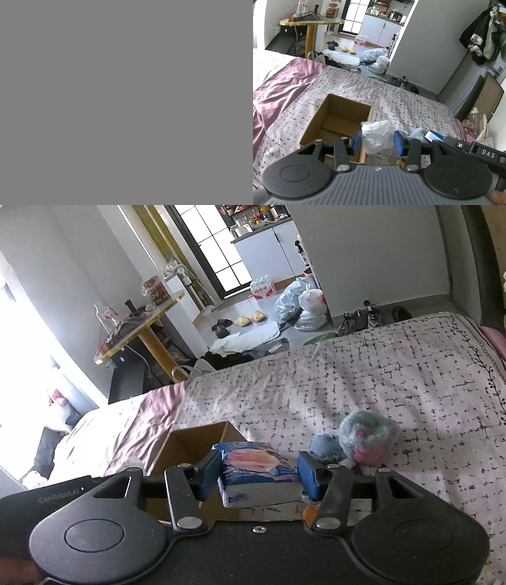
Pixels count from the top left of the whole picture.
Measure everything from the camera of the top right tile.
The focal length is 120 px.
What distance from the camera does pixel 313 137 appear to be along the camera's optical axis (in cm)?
27.9

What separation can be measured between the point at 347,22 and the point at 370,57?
6.053 feet

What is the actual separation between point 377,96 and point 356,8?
2918mm

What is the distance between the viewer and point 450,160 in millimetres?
59

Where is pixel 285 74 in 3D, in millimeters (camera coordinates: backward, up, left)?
(-461, 162, 485)

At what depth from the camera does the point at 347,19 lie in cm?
237.0

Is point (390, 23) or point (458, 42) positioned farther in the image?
point (390, 23)

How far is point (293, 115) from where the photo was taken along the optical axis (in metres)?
0.339

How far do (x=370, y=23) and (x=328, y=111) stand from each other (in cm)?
242.9

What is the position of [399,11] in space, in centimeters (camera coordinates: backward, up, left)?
(-206.7, 220.6, -51.4)

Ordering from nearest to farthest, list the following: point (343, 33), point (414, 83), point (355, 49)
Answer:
point (414, 83), point (355, 49), point (343, 33)

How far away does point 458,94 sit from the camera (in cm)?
122.6

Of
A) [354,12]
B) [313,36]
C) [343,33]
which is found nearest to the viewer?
[313,36]

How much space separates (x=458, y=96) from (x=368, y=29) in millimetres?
2164

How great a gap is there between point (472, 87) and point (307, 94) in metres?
1.485

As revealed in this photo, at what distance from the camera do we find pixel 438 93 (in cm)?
166.7

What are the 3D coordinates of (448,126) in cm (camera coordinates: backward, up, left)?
(-55.5, -11.4, -38.8)

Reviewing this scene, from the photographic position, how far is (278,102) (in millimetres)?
346

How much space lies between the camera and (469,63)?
1.089m

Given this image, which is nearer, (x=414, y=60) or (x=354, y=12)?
(x=414, y=60)

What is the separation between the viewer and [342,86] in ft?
1.763

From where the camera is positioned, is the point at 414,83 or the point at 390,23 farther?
the point at 390,23

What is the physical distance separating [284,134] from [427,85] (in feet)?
5.681
